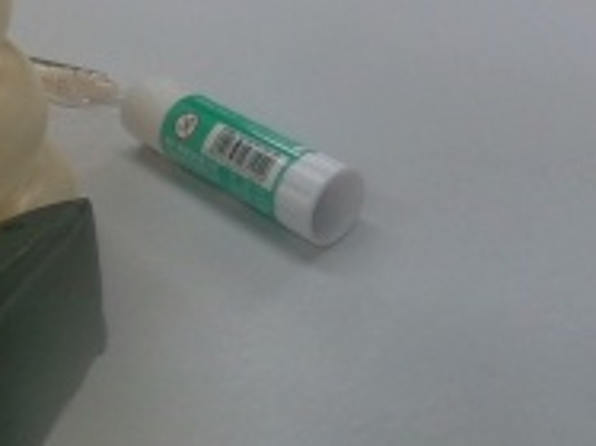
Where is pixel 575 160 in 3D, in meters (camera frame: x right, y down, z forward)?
(0.096, -0.022, 0.232)

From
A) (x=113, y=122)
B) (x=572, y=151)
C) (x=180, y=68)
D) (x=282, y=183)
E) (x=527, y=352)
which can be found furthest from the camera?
(x=180, y=68)

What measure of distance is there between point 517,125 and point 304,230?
0.10 m

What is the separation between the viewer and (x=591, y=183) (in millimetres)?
222

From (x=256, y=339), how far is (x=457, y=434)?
0.190 ft

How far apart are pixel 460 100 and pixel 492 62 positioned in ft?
0.12

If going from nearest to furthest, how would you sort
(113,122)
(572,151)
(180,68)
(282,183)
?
(282,183)
(572,151)
(113,122)
(180,68)

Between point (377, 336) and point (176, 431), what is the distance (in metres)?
0.06

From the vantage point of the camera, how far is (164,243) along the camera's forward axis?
0.22 m

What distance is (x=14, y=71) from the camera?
180mm

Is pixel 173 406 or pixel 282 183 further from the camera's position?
pixel 282 183

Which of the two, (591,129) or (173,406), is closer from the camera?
(173,406)

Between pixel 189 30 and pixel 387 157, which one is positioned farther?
pixel 189 30

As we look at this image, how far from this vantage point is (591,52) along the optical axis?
0.29 meters

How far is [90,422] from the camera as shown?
174 millimetres

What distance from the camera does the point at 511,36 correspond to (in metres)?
0.31

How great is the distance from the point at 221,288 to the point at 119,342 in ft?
0.10

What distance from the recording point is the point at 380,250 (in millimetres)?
209

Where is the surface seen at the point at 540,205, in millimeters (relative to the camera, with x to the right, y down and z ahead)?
(78, -6, 217)

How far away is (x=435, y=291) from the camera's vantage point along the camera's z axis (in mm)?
194

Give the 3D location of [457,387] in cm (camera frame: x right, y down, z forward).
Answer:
(3.9, 4.0, 16.9)

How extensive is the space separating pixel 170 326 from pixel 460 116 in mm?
136

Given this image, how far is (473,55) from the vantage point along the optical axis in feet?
0.97
